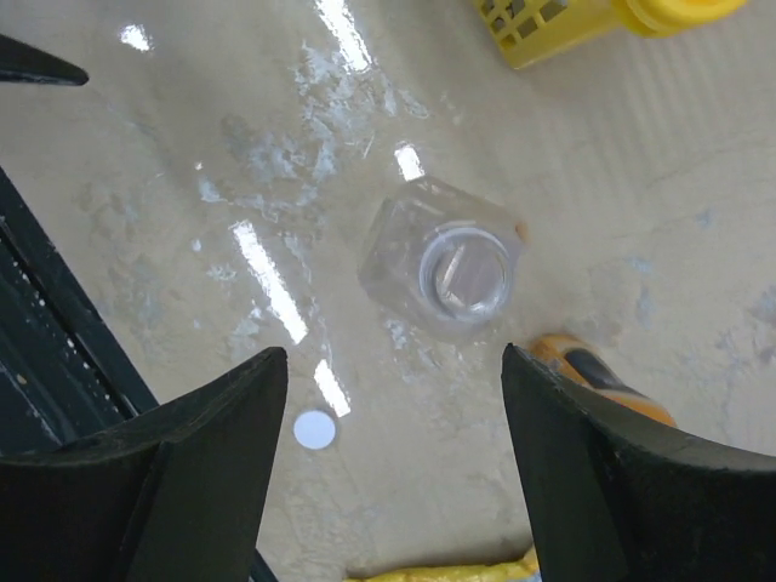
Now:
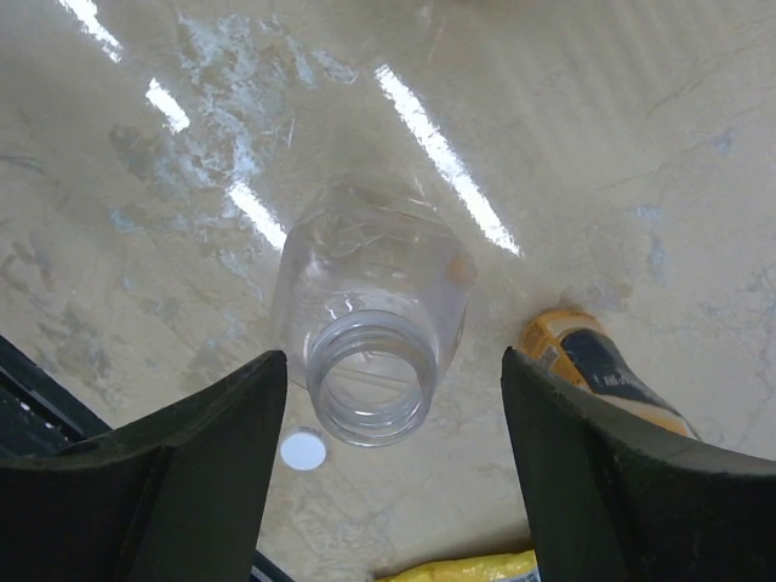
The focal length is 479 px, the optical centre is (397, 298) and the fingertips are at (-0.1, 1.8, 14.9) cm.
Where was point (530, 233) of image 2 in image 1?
[545, 265]
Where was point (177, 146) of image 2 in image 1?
[274, 140]
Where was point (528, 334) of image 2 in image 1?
[533, 349]
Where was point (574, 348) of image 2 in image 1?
[576, 361]
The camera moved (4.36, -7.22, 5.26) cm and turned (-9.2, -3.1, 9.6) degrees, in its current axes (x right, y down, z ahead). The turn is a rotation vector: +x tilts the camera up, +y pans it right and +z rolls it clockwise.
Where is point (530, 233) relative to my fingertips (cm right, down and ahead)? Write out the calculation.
Same point in image 1: (545, 265)
Lens distortion: small
With the camera's turn undone = (545, 265) rotated by (9.2, 3.1, -9.6) degrees = (564, 157)
Shift in y = 157 - 233 = -76 px
Pixels from centre = 157 - 298 = -141 px
Depth = (focal length · move down - pixels from centre · move ahead) / shift = (479 · (-7.22) - (-141) · 5.26) / (-76) = (-3458.38 - (-741.66)) / (-76) = -2716.72 / (-76) = 35.7 cm
Right of the camera = (x - centre x) · depth / focal length = (530 - 397) · 35.7 / 479 = 9.9 cm
Down from the camera = (y - centre y) · depth / focal length = (233 - 298) · 35.7 / 479 = -4.8 cm
Offset = (right, down, depth) - fingertips = (9.9, -4.8, 35.7) - (-0.1, 1.8, 14.9) = (10.0, -6.6, 20.8) cm
Would closing now pinch that exact spot? no
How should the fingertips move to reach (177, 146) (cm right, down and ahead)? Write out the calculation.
Same point in image 1: (274, 140)
Lens distortion: small
With the camera's turn undone = (274, 140) rotated by (9.2, 3.1, -9.6) degrees = (262, 75)
Shift in x = 262 - 177 = 85 px
Pixels from centre = 262 - 397 = -135 px
Depth = (focal length · move right - pixels from centre · move ahead) / shift = (479 · 4.36 - (-135) · 5.26) / 85 = (2088.44 - (-710.1)) / 85 = 2798.54 / 85 = 32.9 cm
Right of the camera ≈ -15.3 cm
Down from the camera ≈ -10.6 cm
Offset = (right, down, depth) - fingertips = (-15.3, -10.6, 32.9) - (-0.1, 1.8, 14.9) = (-15.2, -12.4, 18.0) cm
Would closing now pinch that exact spot? no
